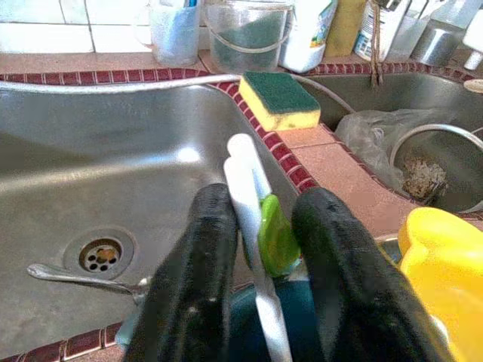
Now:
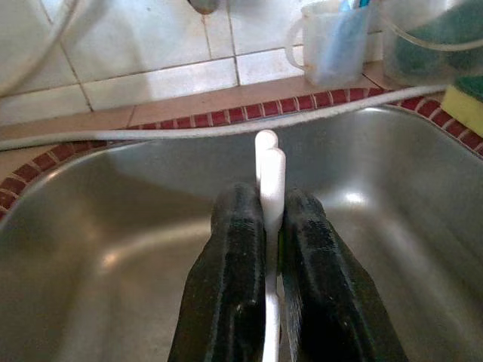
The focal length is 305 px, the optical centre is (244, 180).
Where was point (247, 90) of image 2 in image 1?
[101, 57]
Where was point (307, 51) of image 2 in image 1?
[152, 33]
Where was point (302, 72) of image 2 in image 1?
[149, 49]
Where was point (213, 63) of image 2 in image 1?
[67, 27]
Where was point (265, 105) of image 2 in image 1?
[114, 72]
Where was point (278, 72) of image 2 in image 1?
[129, 45]
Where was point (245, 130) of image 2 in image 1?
[94, 92]
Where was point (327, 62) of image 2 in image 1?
[167, 44]
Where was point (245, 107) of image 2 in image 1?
[96, 72]
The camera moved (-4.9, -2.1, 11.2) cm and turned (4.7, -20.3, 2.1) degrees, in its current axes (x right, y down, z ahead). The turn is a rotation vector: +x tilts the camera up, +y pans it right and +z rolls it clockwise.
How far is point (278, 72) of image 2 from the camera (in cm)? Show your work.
Same point in image 1: (129, 45)
Lens distortion: small
Corrected for the turn = (129, 45) rotated by (-4.7, 20.3, -2.1) degrees = (240, 84)
Shift in x = 240 - 278 = -38 px
Pixels from centre = 240 - 244 = -4 px
Depth = (focal length · move right - pixels from centre · move ahead) / shift = (305 · (-4.9) - (-4) · 11.2) / (-38) = (-1494.5 - (-44.8)) / (-38) = -1449.7 / (-38) = 38.1 cm
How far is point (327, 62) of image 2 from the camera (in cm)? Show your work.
Same point in image 1: (167, 44)
Lens distortion: small
Corrected for the turn = (167, 44) rotated by (-4.7, 20.3, -2.1) degrees = (273, 77)
Shift in x = 273 - 327 = -54 px
Pixels from centre = 273 - 244 = 29 px
Depth = (focal length · move right - pixels from centre · move ahead) / shift = (305 · (-4.9) - 29 · 11.2) / (-54) = (-1494.5 - 324.8) / (-54) = -1819.3 / (-54) = 33.7 cm
